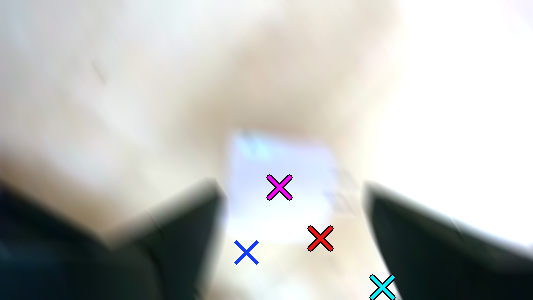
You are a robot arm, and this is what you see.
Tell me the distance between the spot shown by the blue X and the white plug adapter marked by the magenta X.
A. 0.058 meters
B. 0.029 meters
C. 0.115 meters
A.

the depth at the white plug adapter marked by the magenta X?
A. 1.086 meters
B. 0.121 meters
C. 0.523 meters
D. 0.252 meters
B.

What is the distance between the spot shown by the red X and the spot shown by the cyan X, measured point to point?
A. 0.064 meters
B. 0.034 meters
A.

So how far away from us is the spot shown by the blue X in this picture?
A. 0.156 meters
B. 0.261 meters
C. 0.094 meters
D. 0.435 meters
A.

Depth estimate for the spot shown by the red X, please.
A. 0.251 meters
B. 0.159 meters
B.

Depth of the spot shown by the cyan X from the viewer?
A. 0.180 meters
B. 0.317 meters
A.

